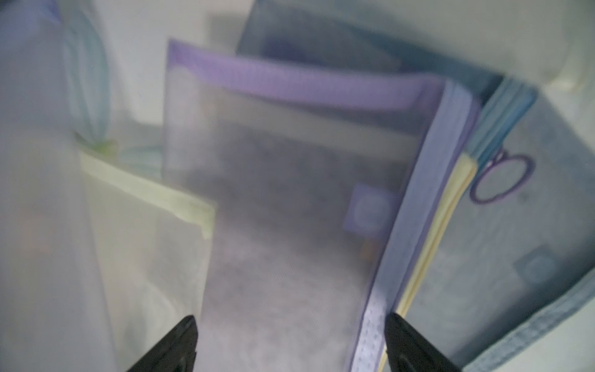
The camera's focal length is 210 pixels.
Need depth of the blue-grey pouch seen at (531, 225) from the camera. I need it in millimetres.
Approx. 110mm.

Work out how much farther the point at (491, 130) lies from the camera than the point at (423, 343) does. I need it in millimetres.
Approx. 29mm.

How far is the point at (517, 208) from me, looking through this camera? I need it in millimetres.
Approx. 109mm.

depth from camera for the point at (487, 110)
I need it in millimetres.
Approx. 99mm.

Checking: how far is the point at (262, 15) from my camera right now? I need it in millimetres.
Approx. 99mm.

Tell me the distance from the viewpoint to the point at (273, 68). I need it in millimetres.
Approx. 94mm.

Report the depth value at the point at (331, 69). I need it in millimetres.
Approx. 100mm.

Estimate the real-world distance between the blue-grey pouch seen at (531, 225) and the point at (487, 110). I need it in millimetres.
Approx. 63mm.

